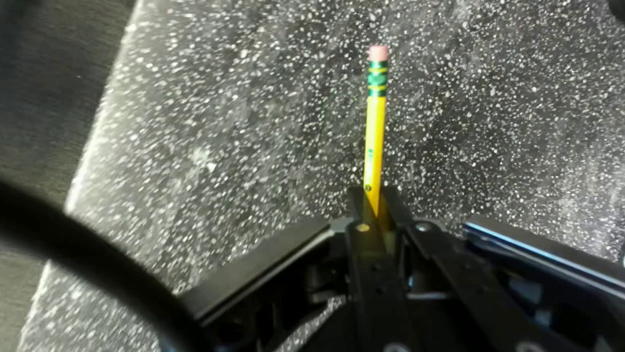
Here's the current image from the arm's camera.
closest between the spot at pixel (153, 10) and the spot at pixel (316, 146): spot at pixel (153, 10)
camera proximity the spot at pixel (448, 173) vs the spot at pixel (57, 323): spot at pixel (57, 323)
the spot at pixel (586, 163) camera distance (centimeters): 31
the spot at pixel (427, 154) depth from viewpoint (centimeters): 27
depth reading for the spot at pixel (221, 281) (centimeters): 10
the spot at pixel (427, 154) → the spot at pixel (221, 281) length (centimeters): 20
